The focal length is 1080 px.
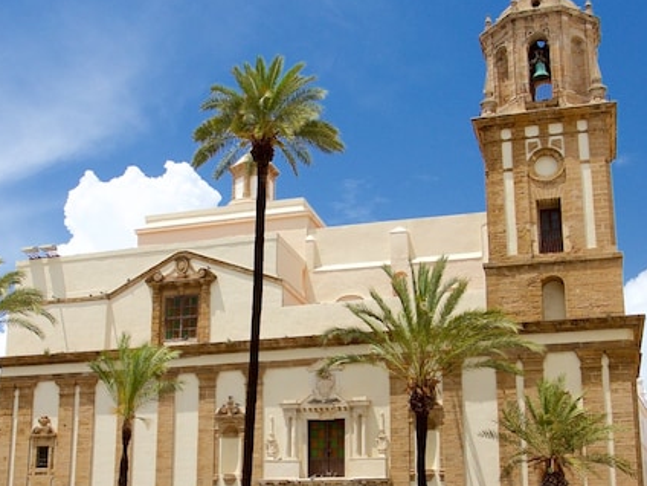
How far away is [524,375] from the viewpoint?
36115 mm

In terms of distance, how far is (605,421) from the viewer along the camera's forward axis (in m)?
34.5

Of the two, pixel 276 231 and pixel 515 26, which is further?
pixel 276 231

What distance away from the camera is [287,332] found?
39.7 metres

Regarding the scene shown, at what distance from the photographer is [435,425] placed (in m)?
36.6

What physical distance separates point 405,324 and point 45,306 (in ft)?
53.1

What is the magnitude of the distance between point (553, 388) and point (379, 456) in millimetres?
7129

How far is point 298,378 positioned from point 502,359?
7910 mm

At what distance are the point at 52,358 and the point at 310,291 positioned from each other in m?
11.2

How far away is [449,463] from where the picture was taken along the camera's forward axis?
118 ft

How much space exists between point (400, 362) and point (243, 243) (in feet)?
34.7

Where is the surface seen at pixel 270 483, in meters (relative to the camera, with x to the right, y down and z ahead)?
(-1.81, 8.26, 36.79)

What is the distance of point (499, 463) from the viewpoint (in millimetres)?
35607

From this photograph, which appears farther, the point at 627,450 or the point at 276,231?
the point at 276,231

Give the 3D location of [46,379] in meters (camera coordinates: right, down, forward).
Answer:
(-10.85, 5.35, 41.71)

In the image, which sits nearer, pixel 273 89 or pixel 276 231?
pixel 273 89

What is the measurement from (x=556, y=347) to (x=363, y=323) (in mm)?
6422

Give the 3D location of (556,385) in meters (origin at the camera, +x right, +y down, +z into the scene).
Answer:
(7.01, 4.32, 32.88)

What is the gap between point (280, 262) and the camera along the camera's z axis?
140 feet

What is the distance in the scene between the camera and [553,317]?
37.1 m

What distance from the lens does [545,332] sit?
3615 cm
